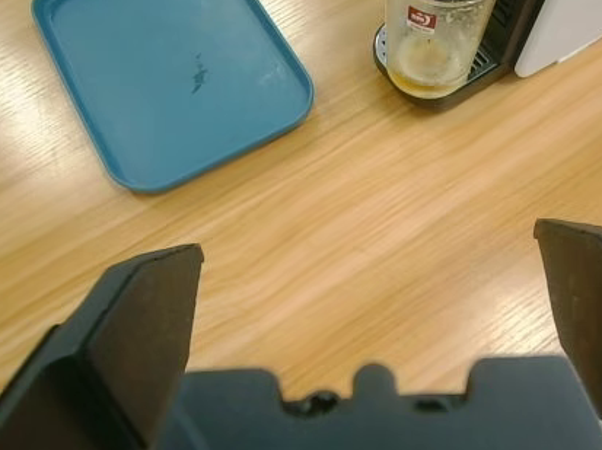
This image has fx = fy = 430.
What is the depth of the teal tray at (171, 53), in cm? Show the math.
Actual span ≈ 17.2 cm
Edges: (73, 101), (262, 10)
Span in the image = √((262 - 73)² + (101 - 10)²) = 210 px
Depth = focal length · actual span / span in the image = 430 · 17.2 / 210 = 35.2 cm
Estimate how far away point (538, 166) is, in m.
0.342
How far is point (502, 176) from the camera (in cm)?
33.9
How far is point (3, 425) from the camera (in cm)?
6.0
